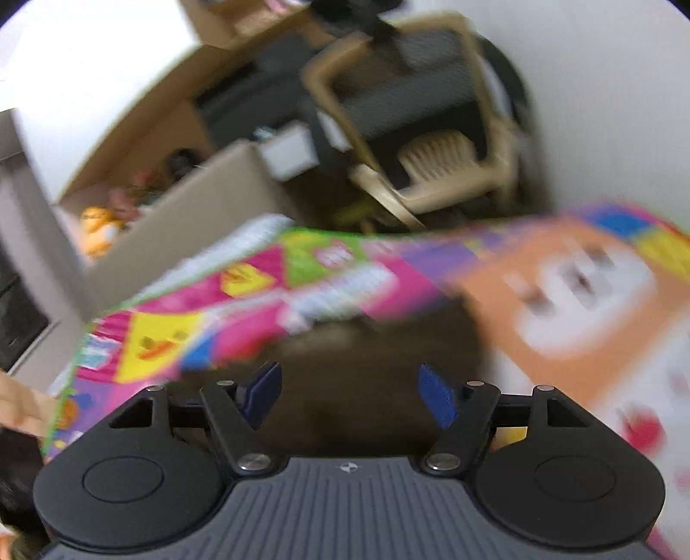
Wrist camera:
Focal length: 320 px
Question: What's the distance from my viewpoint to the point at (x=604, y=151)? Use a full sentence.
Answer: The z-distance from the camera to the point at (x=604, y=151) is 41.8 cm.

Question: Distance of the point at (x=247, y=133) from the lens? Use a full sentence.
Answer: The point at (x=247, y=133) lies at roughly 140.6 cm from the camera.

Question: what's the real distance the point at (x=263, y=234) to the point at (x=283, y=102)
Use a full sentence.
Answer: The point at (x=263, y=234) and the point at (x=283, y=102) are 77.9 cm apart.

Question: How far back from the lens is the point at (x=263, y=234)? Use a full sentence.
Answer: The depth of the point at (x=263, y=234) is 104.0 cm.

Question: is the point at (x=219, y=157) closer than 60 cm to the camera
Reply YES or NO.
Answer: NO

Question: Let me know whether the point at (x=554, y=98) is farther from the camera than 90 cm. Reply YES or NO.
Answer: NO

